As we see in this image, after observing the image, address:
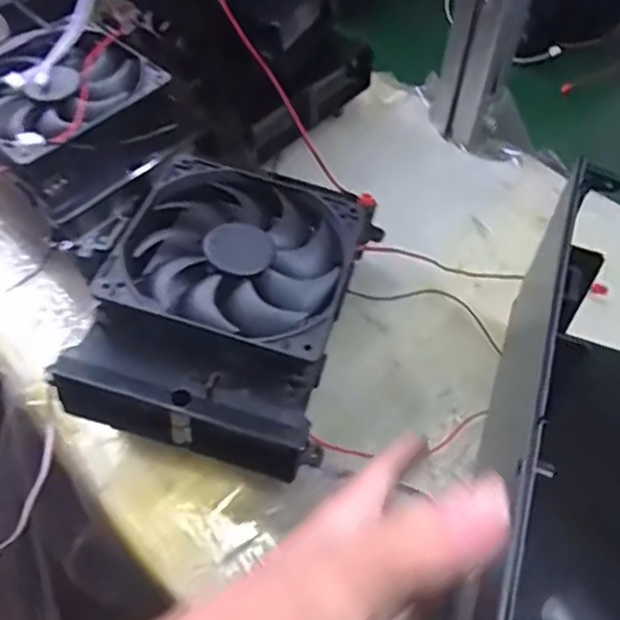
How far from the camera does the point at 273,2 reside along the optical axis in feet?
1.399

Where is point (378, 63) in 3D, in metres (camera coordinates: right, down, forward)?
(0.065, -0.232, 0.621)

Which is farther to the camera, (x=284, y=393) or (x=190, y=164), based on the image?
(x=190, y=164)

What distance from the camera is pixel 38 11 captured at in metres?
0.614

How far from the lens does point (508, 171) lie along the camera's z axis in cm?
53.0

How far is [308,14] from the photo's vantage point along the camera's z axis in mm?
445

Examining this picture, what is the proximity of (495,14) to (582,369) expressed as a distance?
0.842ft

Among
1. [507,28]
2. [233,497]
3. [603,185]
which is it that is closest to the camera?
[603,185]

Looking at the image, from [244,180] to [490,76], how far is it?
23.4 cm

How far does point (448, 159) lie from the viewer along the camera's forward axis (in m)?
0.552

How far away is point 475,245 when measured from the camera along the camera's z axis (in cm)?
49.1

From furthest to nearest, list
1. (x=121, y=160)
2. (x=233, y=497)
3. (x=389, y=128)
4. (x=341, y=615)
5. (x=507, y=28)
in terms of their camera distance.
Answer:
(x=389, y=128)
(x=507, y=28)
(x=121, y=160)
(x=233, y=497)
(x=341, y=615)

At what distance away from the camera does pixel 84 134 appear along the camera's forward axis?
423mm

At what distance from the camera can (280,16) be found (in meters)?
0.428

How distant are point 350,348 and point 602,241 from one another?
198 mm

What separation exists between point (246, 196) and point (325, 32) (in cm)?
15.8

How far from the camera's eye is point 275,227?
0.381m

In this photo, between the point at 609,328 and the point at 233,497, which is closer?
the point at 233,497

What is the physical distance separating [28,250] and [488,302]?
332mm

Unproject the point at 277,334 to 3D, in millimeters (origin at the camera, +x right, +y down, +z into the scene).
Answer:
(-16, 12, 331)

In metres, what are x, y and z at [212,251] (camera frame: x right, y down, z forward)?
(-0.053, -0.032, 0.358)

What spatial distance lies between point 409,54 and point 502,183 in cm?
21.3
